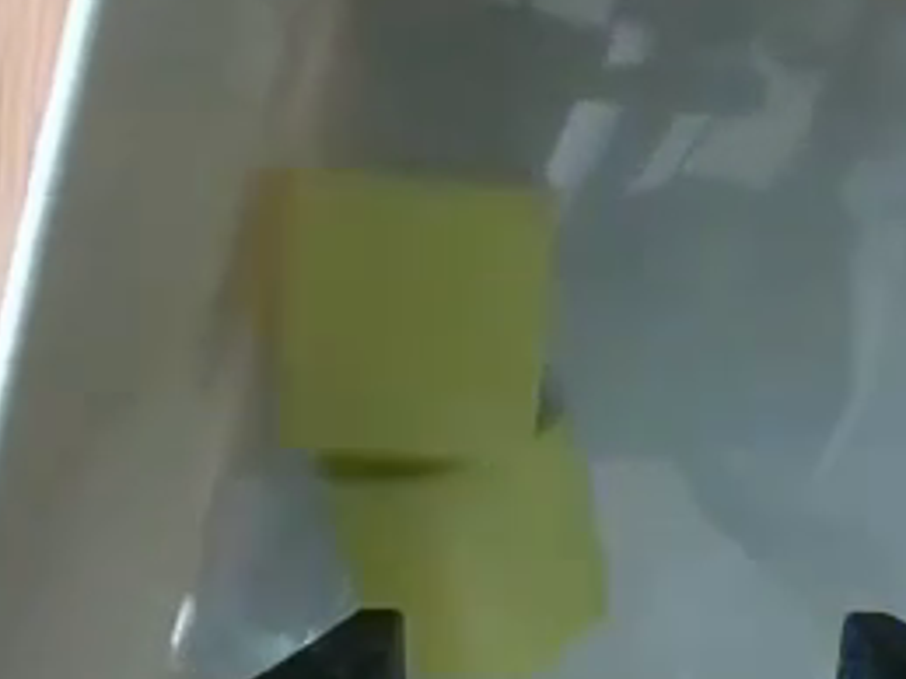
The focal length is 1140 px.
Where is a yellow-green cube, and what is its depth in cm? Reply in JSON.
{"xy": [473, 537], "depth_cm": 13.9}
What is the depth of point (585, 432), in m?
0.164
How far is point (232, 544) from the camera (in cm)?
16.4
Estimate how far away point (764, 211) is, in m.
0.157
